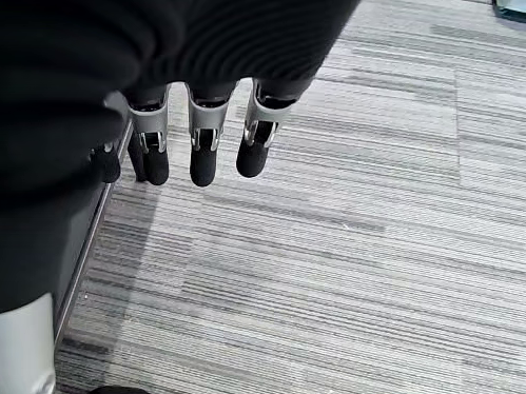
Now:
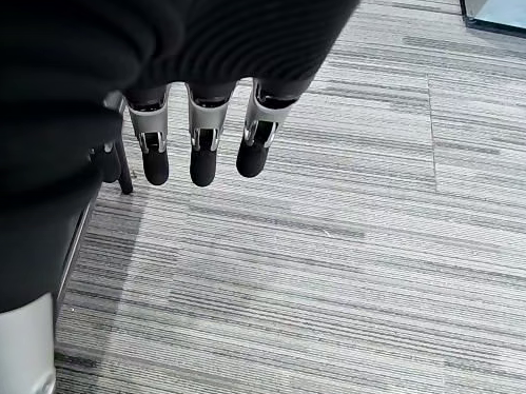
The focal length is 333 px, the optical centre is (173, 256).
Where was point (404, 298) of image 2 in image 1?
[423, 294]
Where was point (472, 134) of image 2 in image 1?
[499, 128]
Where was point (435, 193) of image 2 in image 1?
[459, 187]
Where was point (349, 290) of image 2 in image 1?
[366, 284]
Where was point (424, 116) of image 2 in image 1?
[450, 108]
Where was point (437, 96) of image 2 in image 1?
[464, 88]
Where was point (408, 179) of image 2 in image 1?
[431, 173]
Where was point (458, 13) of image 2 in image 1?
[487, 2]
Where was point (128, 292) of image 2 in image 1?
[141, 280]
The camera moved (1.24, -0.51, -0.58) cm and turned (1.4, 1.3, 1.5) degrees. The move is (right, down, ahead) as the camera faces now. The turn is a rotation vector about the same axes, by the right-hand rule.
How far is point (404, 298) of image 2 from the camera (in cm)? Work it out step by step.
In image 1: (423, 294)
Lens distortion: small
With the camera's turn undone = (423, 294) rotated by (-1.4, -1.3, -1.5) degrees = (413, 295)
Shift in x = 413 - 404 = 9 px, too small to triangulate
Estimated depth ~ 57.8 cm
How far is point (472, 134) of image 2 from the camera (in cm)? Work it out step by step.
In image 1: (499, 128)
Lens distortion: small
With the camera's turn undone = (499, 128) rotated by (-1.4, -1.3, -1.5) degrees = (478, 132)
Shift in x = 478 - 472 = 6 px, too small to triangulate
Estimated depth ~ 68.9 cm
